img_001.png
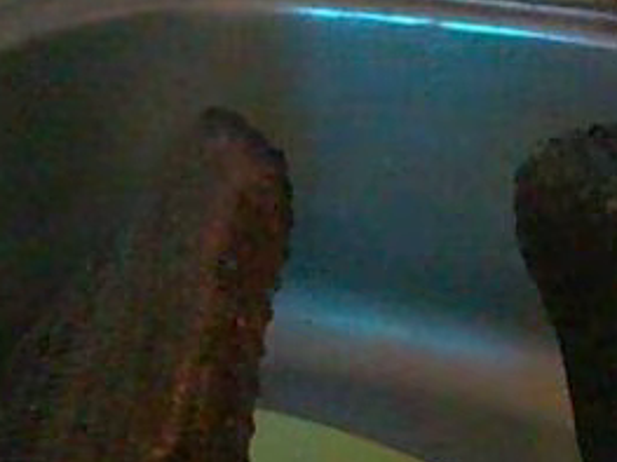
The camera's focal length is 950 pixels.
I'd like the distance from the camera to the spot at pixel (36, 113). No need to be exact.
14 inches
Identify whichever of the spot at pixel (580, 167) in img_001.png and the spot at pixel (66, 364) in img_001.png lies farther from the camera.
the spot at pixel (580, 167) in img_001.png
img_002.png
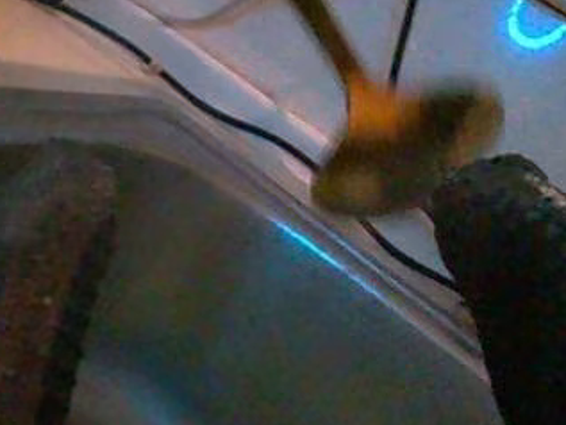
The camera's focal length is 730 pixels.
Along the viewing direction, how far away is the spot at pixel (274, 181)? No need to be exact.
20 inches
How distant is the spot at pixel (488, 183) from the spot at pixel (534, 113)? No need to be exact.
17 inches
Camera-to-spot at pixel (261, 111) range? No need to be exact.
21 inches
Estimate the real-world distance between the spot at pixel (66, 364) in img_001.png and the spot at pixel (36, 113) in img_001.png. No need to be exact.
12 inches
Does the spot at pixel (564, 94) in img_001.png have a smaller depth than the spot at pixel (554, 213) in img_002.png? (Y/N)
N
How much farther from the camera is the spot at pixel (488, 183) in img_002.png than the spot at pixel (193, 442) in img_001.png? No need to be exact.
1 inch
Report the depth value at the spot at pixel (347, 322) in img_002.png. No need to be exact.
18 inches
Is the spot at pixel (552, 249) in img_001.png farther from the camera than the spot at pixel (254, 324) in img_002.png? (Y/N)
N
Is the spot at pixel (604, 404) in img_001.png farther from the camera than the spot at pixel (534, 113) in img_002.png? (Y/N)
N
